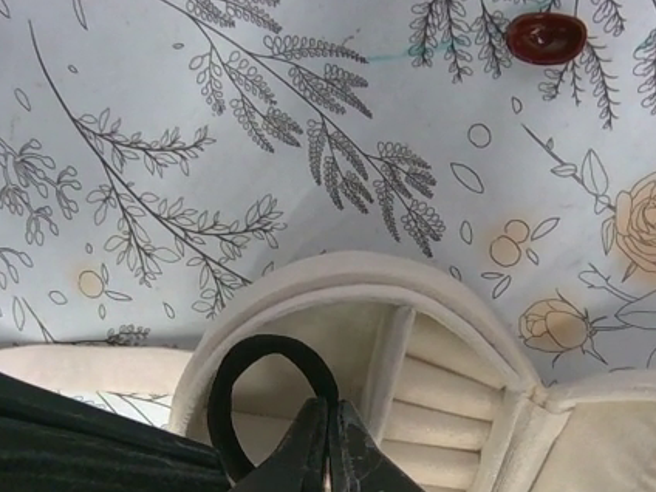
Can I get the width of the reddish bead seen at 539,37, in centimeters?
1.2 centimeters
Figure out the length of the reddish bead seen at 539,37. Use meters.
0.018 meters
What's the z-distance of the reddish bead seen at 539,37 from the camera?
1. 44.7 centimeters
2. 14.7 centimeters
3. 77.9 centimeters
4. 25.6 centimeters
2. 14.7 centimeters
